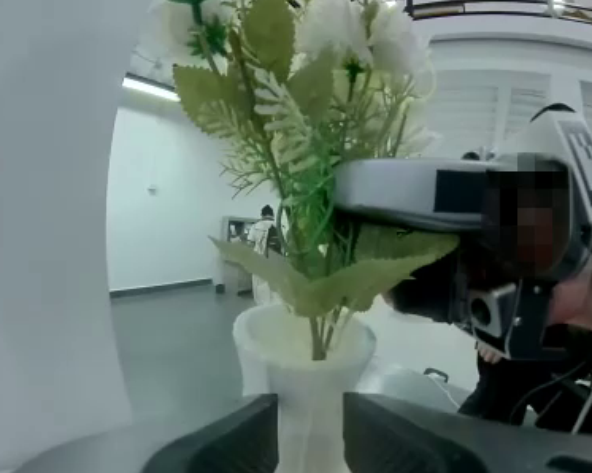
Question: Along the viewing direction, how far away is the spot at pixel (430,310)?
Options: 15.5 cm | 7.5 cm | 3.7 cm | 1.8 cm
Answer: 15.5 cm

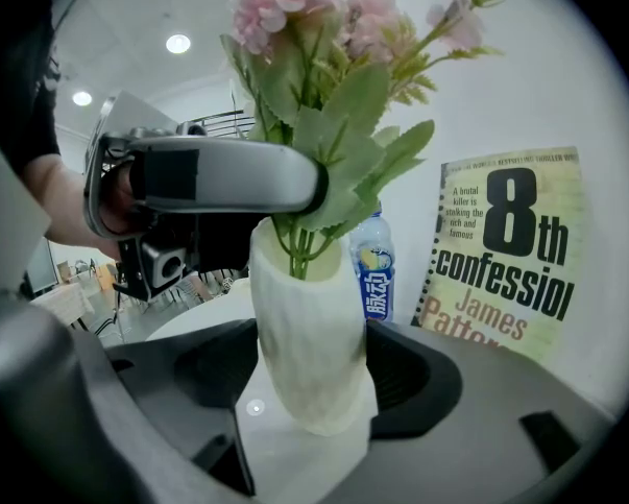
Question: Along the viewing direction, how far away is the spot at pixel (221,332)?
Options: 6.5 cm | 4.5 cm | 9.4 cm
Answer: 6.5 cm

